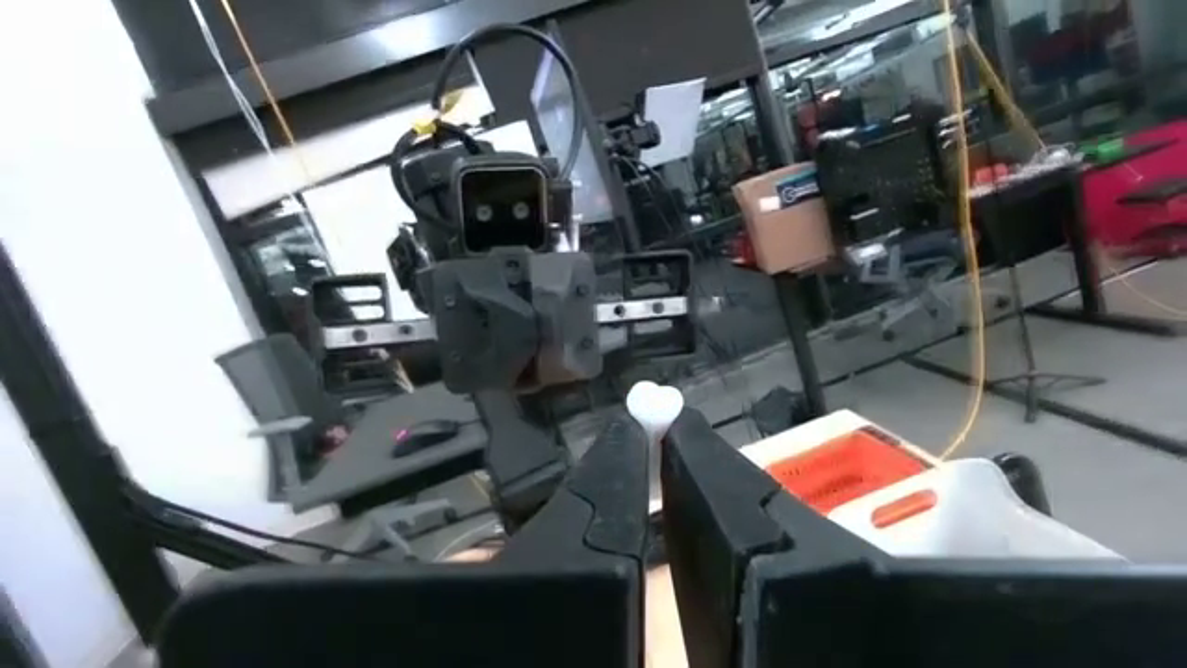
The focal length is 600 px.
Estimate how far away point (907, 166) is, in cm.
214.1
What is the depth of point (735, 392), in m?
3.36
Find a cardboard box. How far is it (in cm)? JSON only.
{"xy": [781, 201], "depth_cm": 222.5}
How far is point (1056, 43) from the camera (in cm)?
357.2
